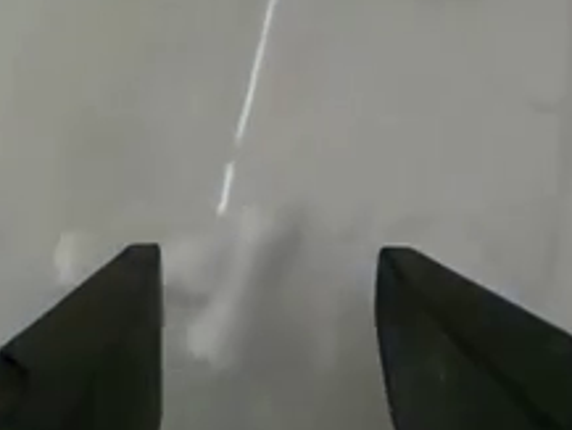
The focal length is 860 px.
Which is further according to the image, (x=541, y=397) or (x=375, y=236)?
(x=375, y=236)

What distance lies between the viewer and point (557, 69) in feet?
0.438

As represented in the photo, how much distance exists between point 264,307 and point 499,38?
0.055 metres

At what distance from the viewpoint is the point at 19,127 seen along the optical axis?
0.443ft

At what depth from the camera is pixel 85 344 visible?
76 millimetres

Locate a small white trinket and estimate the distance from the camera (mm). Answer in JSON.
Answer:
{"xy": [228, 280], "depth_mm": 127}

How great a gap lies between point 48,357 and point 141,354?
1.2 centimetres

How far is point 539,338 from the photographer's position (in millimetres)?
83

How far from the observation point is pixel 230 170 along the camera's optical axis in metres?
0.131

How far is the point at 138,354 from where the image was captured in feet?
0.269

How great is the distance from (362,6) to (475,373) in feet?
0.244

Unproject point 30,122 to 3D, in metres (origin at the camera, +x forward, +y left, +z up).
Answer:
(0.135, 0.042, 0.015)

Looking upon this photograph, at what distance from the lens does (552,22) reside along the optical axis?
13.6 centimetres

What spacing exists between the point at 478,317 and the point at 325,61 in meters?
0.061

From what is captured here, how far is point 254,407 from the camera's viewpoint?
122mm

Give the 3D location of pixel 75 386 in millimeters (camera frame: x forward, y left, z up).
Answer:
(68, 17, -14)
